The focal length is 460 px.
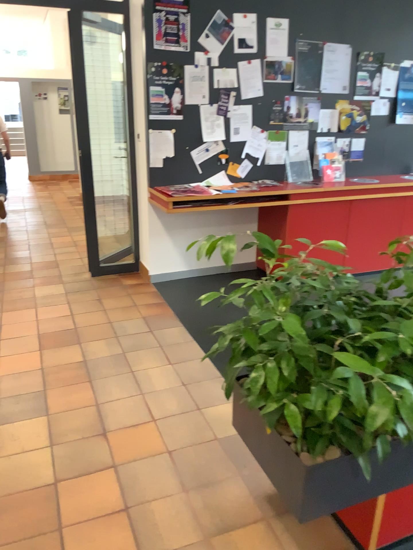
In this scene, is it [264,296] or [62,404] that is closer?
[264,296]

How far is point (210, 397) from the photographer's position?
2.55 metres

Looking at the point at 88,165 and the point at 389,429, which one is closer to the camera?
the point at 389,429

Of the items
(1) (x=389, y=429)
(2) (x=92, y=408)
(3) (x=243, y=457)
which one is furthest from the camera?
(2) (x=92, y=408)

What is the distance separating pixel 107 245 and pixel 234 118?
1850 millimetres

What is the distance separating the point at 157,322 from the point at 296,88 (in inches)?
97.9

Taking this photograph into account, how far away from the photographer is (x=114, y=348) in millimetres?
3068

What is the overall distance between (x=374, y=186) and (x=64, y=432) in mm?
3373

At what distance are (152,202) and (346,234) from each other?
1843 mm

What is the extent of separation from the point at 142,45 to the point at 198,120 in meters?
0.73

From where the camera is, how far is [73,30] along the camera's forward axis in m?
3.71

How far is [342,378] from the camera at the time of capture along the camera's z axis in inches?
49.0

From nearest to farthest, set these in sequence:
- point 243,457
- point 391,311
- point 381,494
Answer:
point 381,494 < point 391,311 < point 243,457

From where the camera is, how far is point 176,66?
372 cm

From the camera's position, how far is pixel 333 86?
4312 mm

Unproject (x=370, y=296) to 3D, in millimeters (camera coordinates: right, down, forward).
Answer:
(652, 109, 1817)

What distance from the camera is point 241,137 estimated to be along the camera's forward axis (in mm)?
4109

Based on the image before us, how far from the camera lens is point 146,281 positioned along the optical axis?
14.0ft

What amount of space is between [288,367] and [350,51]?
12.8 feet

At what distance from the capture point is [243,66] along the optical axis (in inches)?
155

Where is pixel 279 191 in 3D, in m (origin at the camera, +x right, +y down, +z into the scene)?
(0.64, -0.67, 3.95)

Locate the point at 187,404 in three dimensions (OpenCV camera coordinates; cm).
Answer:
(-10, 74, 249)
